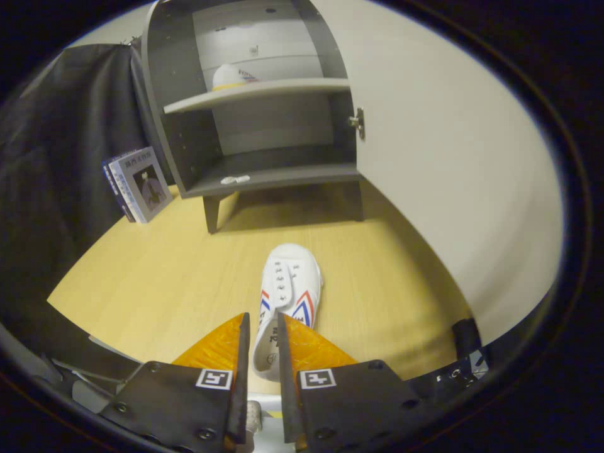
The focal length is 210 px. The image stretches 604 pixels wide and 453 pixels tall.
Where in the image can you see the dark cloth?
(42, 156)

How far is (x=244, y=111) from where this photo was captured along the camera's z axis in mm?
490

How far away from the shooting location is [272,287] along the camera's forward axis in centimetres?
24.5

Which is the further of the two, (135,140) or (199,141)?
(135,140)

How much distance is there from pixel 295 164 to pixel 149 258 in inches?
15.89

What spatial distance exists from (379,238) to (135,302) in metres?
0.491

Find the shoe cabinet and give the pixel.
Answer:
[250, 100]

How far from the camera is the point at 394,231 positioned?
1.346 ft

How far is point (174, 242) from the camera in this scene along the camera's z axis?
41.2cm

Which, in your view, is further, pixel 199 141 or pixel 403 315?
pixel 199 141

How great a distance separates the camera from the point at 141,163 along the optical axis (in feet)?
1.491

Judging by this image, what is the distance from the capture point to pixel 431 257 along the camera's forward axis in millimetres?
338

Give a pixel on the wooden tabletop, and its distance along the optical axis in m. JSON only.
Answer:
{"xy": [162, 277], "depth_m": 0.317}

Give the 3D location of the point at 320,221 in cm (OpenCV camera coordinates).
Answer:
(4.1, -1.2, 44.9)

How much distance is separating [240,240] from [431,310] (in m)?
0.385

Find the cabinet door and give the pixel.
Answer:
(445, 156)

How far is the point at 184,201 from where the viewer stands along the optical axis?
0.598m

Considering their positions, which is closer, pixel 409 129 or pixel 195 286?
pixel 409 129

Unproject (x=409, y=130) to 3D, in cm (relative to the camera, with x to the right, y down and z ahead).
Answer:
(12.0, -11.7, 17.6)

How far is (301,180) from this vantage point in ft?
1.161

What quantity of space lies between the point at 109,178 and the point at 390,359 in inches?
31.61
